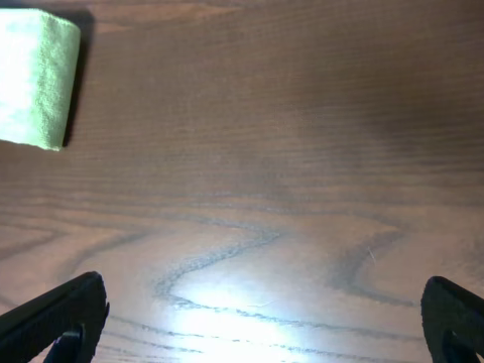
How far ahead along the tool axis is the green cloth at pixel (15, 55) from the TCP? Approximately 21.6 centimeters
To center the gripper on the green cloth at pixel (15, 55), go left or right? Left
